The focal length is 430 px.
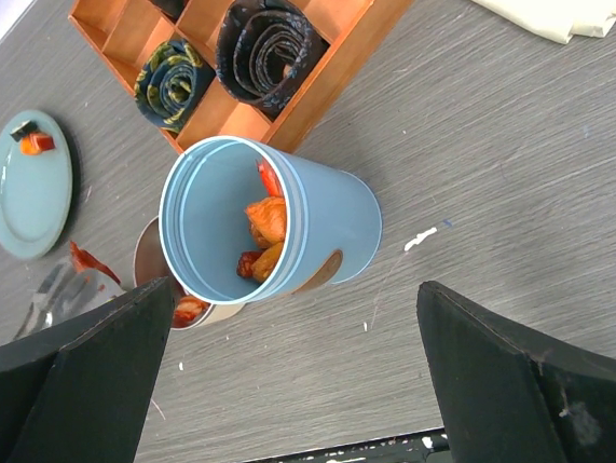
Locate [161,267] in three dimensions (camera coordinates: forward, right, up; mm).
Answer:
(421, -147, -36)

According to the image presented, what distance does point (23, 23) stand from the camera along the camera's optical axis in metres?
0.65

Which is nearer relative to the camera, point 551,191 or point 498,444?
point 498,444

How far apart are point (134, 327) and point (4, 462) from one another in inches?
1.95

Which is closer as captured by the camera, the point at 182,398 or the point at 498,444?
the point at 498,444

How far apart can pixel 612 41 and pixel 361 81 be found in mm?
184

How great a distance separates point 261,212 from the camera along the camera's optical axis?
1.039 feet

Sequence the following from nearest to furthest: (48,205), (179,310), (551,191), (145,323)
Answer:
1. (145,323)
2. (551,191)
3. (179,310)
4. (48,205)

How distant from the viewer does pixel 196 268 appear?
0.966ft

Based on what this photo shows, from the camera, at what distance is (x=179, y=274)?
0.915 feet

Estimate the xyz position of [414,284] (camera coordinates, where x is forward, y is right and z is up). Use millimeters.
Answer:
(358, 90, -45)

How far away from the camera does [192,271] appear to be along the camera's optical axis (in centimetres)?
28.9

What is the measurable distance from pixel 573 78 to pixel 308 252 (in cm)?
23.1

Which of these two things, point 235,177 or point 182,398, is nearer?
point 235,177

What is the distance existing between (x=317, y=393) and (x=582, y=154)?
0.30m

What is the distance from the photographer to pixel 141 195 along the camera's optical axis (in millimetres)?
517

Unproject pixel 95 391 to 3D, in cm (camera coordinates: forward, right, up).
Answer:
(9.5, -4.9, -3.7)

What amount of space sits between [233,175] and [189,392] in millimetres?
291

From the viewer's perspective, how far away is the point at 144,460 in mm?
513

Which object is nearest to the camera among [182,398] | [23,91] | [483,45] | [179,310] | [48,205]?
[483,45]

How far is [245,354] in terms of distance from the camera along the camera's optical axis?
44.1 cm

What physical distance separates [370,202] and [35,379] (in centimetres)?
31.0

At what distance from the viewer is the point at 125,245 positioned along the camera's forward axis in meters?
0.53
